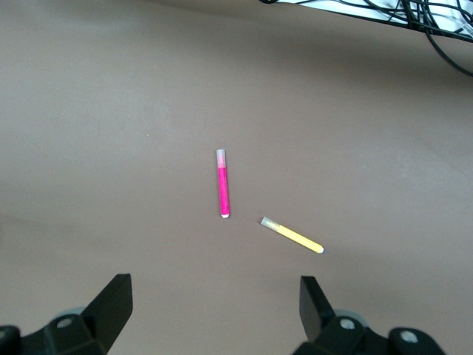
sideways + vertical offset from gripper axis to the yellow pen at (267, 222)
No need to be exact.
Right: 0.07 m; down: 0.07 m.
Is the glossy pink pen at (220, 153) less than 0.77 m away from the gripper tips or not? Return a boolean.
True
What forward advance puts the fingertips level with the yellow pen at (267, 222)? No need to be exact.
Around 0.39 m.
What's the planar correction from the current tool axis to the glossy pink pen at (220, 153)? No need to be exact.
Left: 0.02 m; up: 0.06 m.
